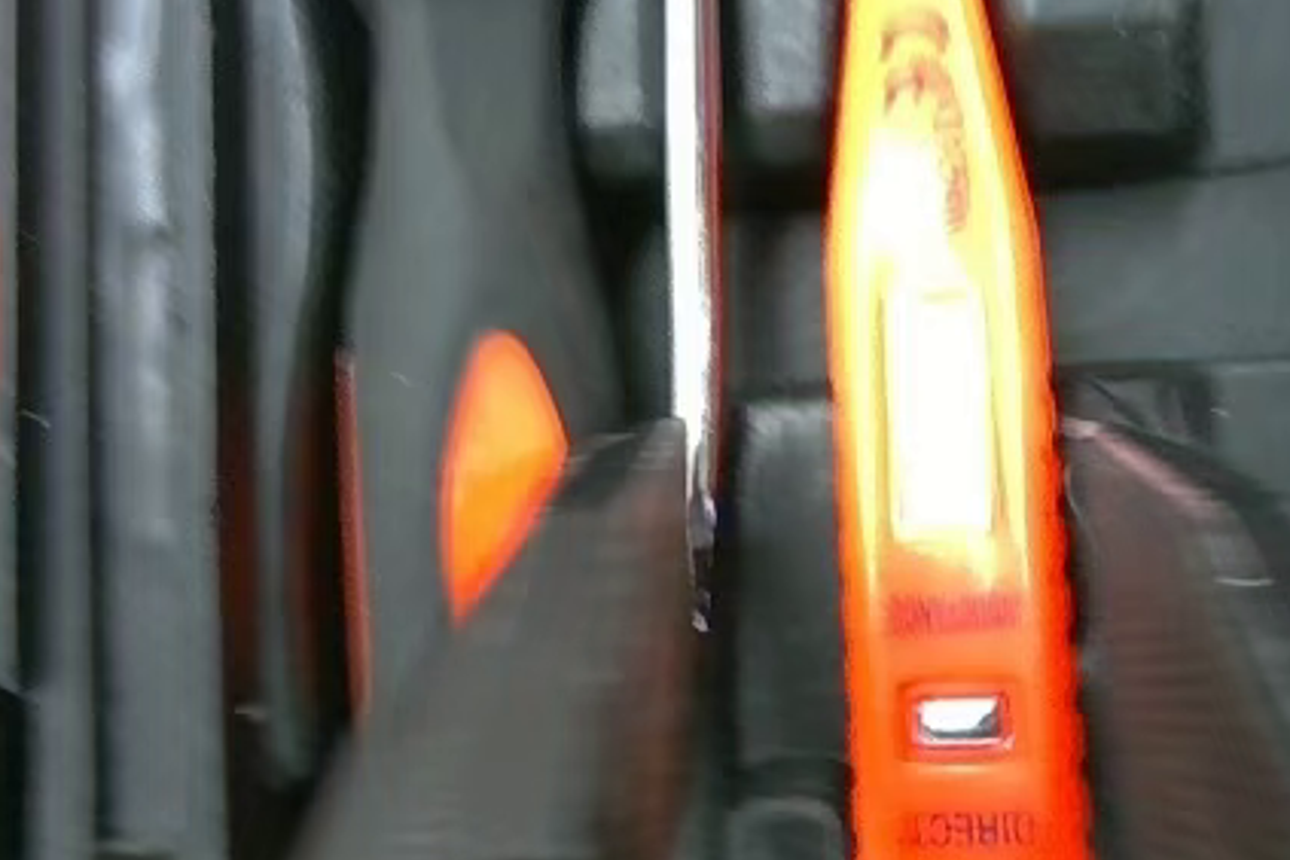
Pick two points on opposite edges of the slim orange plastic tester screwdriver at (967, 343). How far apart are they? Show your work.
Physical span: about 1.8 cm
Endpoints: (828, 352), (1047, 338)
Span in the image = sqrt((1047 - 828)^2 + (352 - 338)^2) = 219 px
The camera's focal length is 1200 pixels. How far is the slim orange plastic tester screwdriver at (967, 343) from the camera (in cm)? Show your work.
Distance = focal length * physical span / span in the image = 1200 * 1.8 / 219 = 9.9 cm
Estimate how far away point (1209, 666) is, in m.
0.07
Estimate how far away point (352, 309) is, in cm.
11.0
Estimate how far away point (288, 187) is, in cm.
10.9
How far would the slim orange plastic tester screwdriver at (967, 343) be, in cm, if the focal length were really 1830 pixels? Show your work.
Distance = focal length * physical span / span in the image = 1830 * 1.8 / 219 = 15.0 cm
